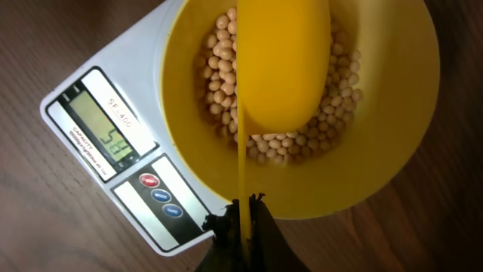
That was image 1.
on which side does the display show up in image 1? left
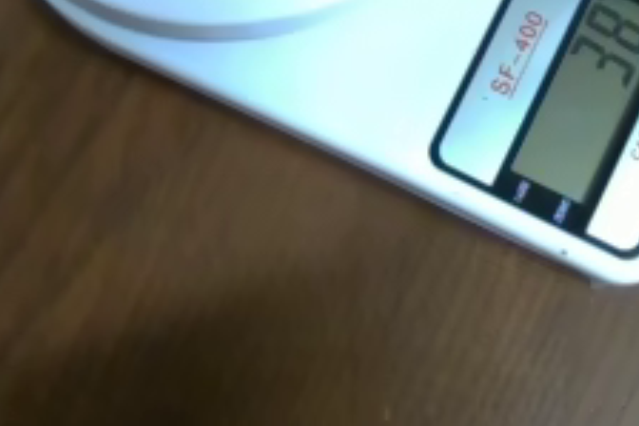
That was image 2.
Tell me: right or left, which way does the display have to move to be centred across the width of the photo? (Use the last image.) left
